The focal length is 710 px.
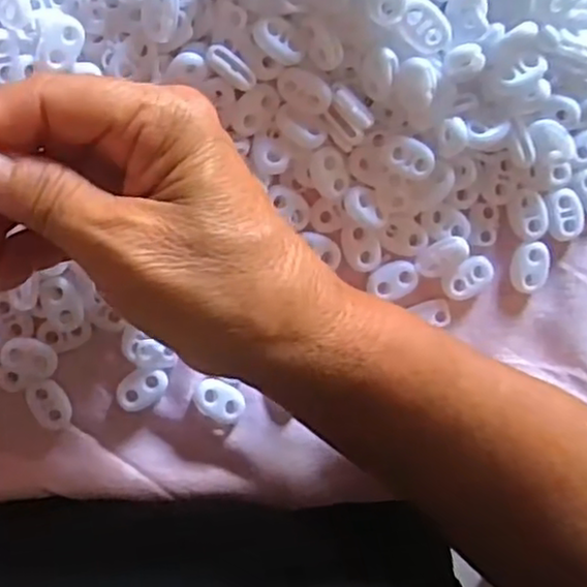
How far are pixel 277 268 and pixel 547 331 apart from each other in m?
0.17

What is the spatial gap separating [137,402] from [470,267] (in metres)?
0.15

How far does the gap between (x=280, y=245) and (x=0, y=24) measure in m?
0.14

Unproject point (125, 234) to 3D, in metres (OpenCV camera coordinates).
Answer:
(-0.049, -0.017, 0.196)

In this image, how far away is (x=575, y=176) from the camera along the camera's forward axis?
12.38 inches

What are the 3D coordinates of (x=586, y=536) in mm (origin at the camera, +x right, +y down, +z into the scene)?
(99, 82, 272)

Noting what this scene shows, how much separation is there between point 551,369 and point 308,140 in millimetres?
152

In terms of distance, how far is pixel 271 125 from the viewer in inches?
10.98

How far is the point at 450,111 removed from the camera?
0.28 m

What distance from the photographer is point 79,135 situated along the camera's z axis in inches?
8.02

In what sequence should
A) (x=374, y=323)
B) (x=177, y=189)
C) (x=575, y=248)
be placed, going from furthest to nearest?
(x=575, y=248), (x=374, y=323), (x=177, y=189)

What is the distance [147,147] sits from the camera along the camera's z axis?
8.01 inches

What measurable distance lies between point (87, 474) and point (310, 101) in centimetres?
18.0

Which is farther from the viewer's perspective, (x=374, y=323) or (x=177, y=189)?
(x=374, y=323)

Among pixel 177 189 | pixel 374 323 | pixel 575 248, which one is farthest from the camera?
pixel 575 248

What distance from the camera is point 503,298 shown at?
0.32 metres

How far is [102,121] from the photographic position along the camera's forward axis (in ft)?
0.66

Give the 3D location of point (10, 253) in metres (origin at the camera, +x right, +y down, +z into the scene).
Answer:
(-0.093, -0.013, 0.220)

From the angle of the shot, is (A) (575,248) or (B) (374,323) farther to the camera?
(A) (575,248)

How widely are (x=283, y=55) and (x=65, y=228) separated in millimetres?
114

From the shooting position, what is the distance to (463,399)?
0.25 metres

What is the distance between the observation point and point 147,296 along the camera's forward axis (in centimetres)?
20.0
